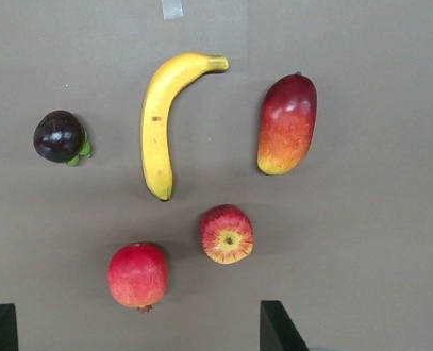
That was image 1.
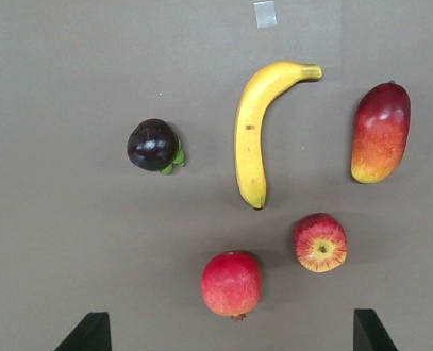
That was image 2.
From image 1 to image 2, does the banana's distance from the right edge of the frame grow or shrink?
Shrink.
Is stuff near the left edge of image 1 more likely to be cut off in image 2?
No.
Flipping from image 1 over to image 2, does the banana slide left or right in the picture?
Right.
